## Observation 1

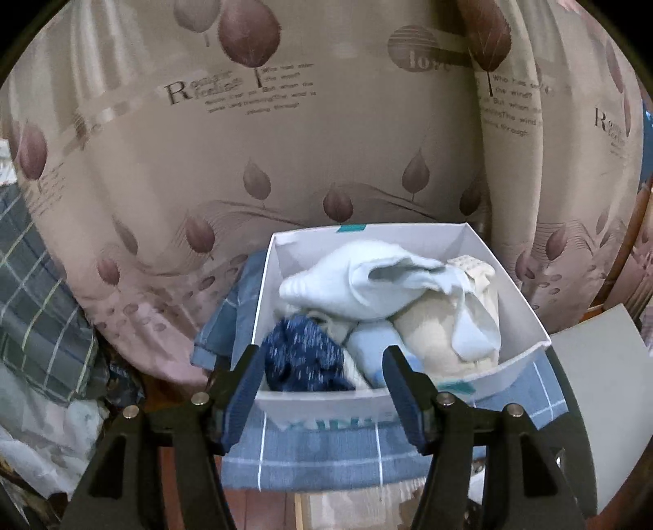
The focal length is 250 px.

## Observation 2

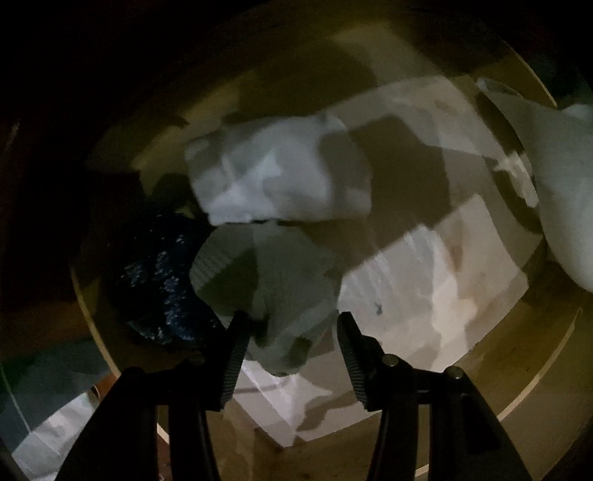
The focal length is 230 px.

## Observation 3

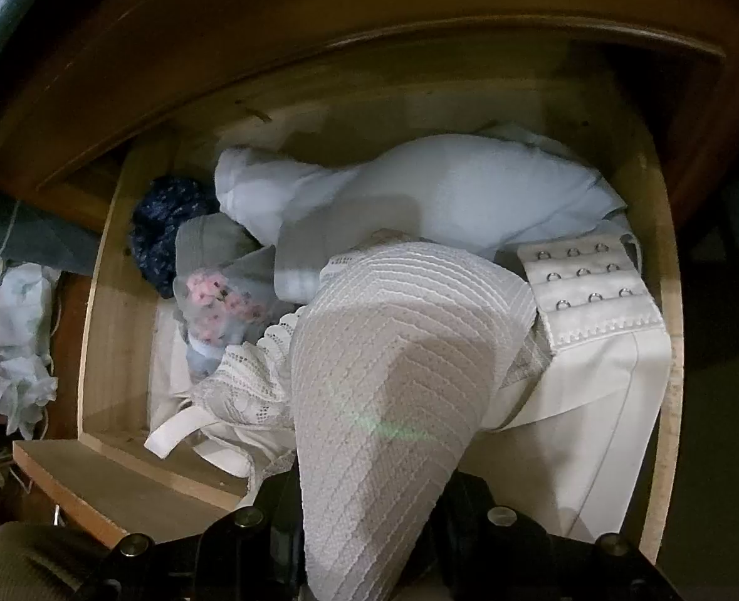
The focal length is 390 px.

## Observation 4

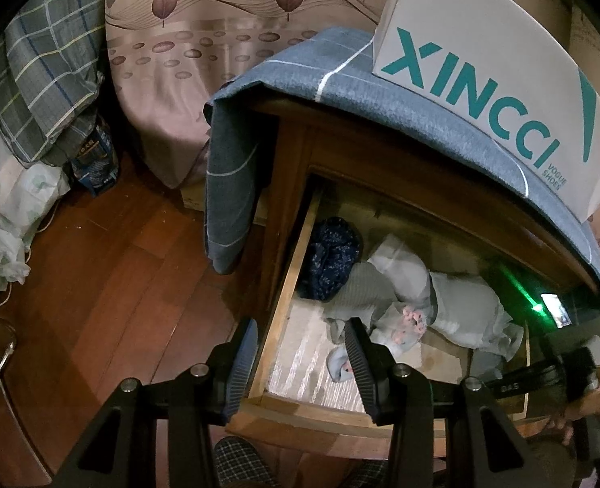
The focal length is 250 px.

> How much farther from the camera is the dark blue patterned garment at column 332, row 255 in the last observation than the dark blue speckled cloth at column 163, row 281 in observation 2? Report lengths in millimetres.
167 millimeters.
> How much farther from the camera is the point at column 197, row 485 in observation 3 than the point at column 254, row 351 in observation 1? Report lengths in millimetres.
73 millimeters.
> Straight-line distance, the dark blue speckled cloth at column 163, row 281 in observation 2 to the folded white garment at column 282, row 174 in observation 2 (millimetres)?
83 millimeters.
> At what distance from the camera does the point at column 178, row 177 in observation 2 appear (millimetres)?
141 millimeters.
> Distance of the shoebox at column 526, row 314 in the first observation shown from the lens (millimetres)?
210 millimeters.
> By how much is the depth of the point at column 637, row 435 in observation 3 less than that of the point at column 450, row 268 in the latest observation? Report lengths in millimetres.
246 millimeters.
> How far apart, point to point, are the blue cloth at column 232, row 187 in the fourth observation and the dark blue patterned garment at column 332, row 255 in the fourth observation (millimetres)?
134 millimeters.
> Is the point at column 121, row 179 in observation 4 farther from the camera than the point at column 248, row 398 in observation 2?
Yes.
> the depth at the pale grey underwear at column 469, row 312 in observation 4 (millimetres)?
239 millimeters.
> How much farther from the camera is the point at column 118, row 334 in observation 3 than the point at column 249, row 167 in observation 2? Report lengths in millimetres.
164 millimeters.
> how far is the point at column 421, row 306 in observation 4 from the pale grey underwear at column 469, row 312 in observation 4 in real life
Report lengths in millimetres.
65 millimeters.
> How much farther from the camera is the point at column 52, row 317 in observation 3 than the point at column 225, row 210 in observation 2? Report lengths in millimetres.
726 millimeters.
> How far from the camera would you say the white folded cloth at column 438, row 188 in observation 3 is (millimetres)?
167 millimeters.
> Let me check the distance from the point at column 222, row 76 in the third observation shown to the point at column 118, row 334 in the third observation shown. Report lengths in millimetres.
229 millimeters.
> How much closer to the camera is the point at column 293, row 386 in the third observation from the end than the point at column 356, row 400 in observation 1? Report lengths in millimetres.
36 millimeters.
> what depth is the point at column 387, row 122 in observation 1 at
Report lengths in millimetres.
334 millimeters.
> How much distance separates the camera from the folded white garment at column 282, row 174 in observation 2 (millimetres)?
99 millimeters.
